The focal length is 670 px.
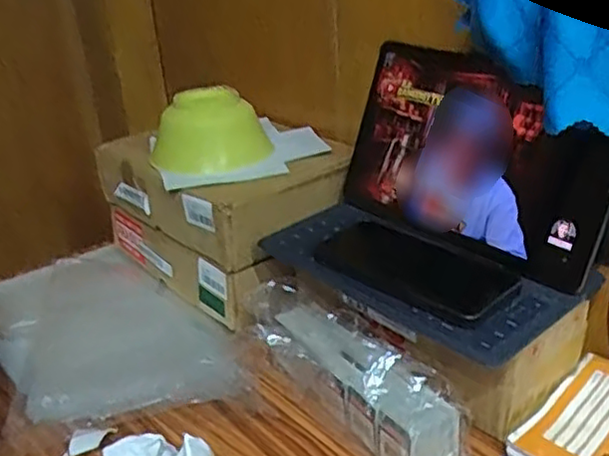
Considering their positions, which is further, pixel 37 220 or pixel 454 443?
pixel 37 220

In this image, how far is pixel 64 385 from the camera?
1.990ft

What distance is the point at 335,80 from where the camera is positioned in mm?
759

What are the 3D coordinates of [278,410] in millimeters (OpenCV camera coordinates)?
(-23, 159, 582)

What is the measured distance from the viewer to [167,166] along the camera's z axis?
73.0 cm

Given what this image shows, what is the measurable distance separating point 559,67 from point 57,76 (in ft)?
3.202

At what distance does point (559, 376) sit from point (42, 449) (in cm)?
43.3

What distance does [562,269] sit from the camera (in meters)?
0.534

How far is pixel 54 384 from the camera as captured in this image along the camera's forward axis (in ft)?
1.991

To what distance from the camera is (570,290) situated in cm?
53.1

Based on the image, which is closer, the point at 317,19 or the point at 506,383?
the point at 506,383

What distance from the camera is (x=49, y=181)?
1.247 m

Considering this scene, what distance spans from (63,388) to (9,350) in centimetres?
11.8

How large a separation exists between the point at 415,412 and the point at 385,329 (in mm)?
120

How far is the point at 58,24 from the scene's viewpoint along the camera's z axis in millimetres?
1120

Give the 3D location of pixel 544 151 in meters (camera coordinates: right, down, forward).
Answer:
(0.201, -0.064, 0.553)

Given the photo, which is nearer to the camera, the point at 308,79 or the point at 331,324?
the point at 331,324

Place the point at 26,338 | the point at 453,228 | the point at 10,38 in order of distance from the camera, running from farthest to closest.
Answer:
the point at 10,38, the point at 26,338, the point at 453,228

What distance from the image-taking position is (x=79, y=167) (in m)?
1.255

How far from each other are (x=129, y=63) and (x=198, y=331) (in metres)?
0.548

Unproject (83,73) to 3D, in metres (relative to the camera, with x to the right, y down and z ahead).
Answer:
(-0.388, -0.272, 1.177)

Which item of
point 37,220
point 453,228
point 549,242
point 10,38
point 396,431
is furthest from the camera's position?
point 37,220

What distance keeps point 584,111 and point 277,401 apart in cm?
35.2
